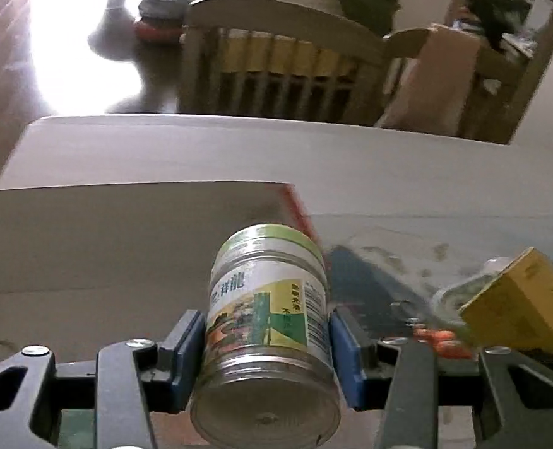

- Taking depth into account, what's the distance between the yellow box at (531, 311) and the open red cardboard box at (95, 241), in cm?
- ~30.0 centimetres.
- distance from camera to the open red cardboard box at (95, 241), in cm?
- ~34.4 centimetres.
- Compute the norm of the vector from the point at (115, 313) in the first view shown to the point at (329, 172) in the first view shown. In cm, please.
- ~31.7 centimetres.
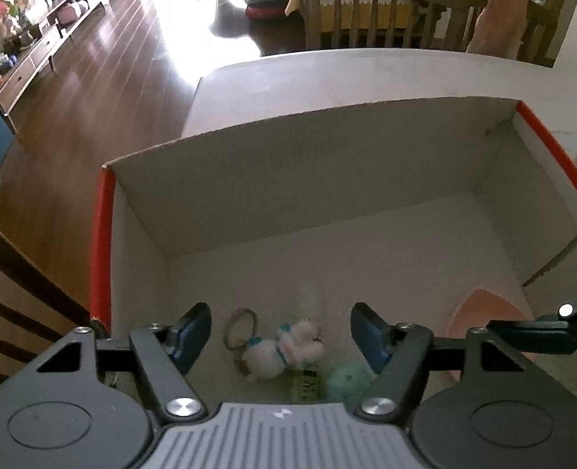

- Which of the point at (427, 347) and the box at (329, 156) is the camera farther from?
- The box at (329, 156).
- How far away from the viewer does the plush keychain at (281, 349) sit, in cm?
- ~17.9 centimetres.
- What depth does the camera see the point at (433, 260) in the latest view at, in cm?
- ~24.3 centimetres.
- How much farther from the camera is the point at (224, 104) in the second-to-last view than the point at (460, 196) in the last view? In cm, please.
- 178.8 centimetres.
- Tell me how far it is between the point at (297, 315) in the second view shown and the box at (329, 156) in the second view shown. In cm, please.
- ~10.7 centimetres.
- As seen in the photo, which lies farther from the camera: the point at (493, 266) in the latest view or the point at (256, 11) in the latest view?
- The point at (256, 11) in the latest view.
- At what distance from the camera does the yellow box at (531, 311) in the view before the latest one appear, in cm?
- ~15.1 centimetres.
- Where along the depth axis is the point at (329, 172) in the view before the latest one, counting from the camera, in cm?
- ~57.6 centimetres.
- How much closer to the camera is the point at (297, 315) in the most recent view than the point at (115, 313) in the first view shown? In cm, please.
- 14.4 centimetres.
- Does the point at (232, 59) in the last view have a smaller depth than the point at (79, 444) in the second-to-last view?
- Nope.
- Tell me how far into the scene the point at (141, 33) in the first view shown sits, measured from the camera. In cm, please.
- ~237.0 centimetres.
